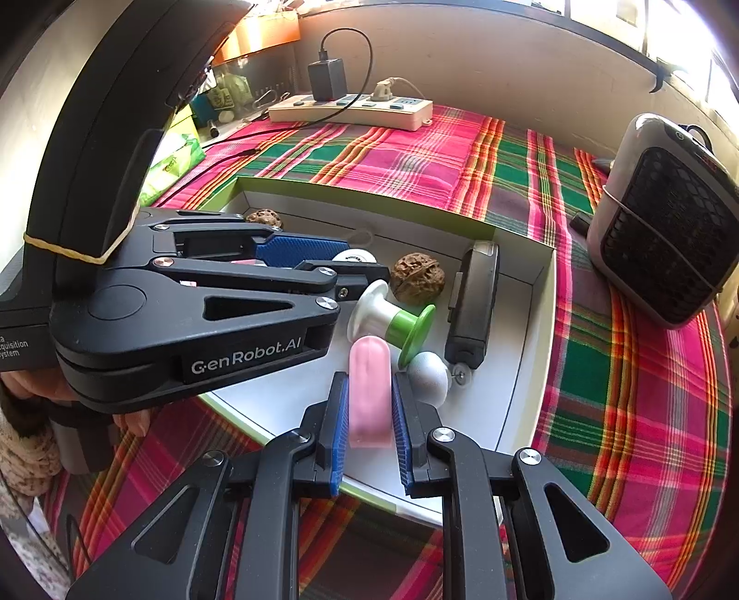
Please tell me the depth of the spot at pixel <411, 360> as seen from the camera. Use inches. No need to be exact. 5 inches
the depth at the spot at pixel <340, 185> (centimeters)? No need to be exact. 23 centimeters
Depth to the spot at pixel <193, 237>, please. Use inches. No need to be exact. 4 inches
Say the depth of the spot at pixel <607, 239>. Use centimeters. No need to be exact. 14 centimeters
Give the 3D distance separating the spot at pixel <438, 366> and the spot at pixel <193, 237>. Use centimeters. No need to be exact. 12 centimeters
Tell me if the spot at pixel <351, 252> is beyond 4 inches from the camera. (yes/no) yes
